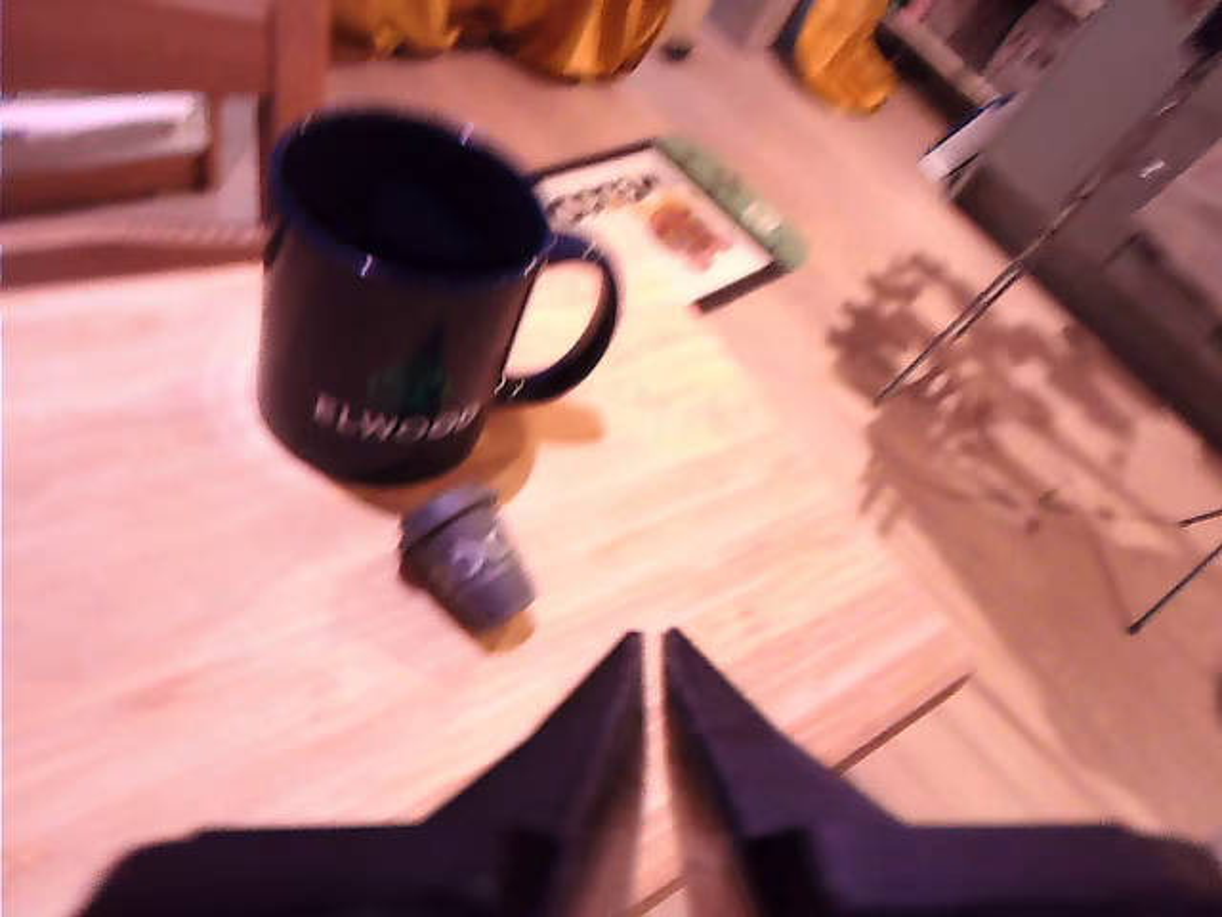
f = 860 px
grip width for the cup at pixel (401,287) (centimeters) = 11.7
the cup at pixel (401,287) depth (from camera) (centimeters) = 22.9
